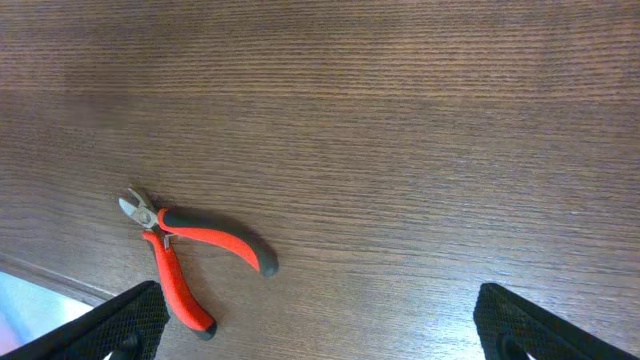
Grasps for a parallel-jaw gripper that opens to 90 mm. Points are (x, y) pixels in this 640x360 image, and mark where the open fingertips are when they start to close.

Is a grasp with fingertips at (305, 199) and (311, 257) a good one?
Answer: No

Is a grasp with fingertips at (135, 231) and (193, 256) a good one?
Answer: Yes

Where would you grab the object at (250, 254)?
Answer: [[165, 286], [271, 235]]

